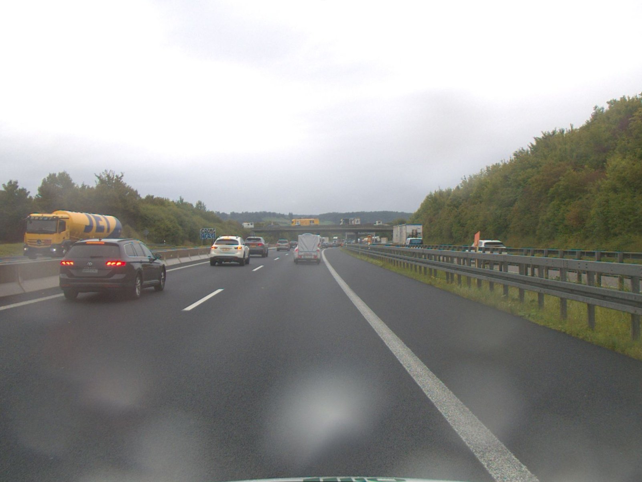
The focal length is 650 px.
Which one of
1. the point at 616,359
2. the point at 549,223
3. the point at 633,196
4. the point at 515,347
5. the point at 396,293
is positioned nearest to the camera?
the point at 616,359

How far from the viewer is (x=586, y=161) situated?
6105cm

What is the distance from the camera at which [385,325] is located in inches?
464

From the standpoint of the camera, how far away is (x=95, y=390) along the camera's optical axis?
6.47 m

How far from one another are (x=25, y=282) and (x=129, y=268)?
4.04 metres

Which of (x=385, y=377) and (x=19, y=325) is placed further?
(x=19, y=325)

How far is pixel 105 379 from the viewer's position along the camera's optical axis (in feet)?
23.3

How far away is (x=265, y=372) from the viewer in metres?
7.55

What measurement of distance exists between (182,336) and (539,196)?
60.1 m

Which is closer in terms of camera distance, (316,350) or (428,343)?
(316,350)

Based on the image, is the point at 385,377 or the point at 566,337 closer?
the point at 385,377

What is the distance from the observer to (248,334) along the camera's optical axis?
10667 mm

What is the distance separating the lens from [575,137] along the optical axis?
6861 cm

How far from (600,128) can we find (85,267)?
55.6 meters

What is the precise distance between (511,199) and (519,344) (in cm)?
6706

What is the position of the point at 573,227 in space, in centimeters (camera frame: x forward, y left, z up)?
(5418, -2111, 107)

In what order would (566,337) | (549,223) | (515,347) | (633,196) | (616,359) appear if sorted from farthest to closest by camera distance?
(549,223) → (633,196) → (566,337) → (515,347) → (616,359)

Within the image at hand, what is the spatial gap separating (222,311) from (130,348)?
499 centimetres

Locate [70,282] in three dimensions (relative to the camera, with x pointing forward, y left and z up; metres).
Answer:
(14.57, 5.62, -0.88)

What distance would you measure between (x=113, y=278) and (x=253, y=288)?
597cm

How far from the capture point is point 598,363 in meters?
8.36

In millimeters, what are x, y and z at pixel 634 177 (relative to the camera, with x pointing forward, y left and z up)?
(44365, -21460, 4144)

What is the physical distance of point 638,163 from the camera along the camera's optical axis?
147 feet
